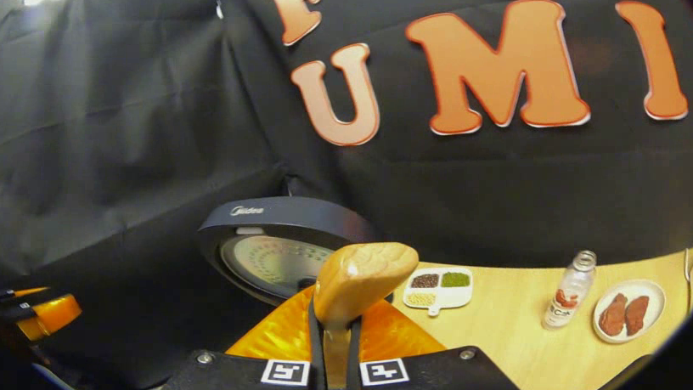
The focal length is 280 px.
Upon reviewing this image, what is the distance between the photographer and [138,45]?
2.107 feet

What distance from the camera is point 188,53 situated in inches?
31.47

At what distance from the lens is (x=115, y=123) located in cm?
63.3

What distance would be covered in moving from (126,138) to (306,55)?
0.669 m

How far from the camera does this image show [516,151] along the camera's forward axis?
20.35 inches

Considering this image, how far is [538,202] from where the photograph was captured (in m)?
0.529

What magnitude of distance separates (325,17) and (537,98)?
58.2 centimetres

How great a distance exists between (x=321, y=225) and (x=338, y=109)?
0.586 meters

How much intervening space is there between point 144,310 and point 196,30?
1.227 meters

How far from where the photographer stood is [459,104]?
54.1cm

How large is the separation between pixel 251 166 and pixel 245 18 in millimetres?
651

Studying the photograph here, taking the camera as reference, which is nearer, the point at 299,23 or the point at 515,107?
the point at 515,107

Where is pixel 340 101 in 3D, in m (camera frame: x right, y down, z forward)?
(-0.013, -0.288, 0.706)

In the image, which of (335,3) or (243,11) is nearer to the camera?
(335,3)

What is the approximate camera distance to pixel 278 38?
0.711 m

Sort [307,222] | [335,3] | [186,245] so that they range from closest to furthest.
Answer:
[307,222] < [335,3] < [186,245]

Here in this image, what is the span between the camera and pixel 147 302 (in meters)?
0.658

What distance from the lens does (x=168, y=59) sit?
755mm

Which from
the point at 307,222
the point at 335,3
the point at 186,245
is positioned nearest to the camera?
the point at 307,222

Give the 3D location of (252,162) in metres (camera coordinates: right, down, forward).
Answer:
(-0.364, -0.137, 1.011)

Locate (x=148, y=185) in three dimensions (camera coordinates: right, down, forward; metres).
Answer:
(-0.690, -0.016, 0.775)

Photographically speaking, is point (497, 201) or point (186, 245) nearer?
point (497, 201)

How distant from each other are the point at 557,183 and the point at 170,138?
116.5cm
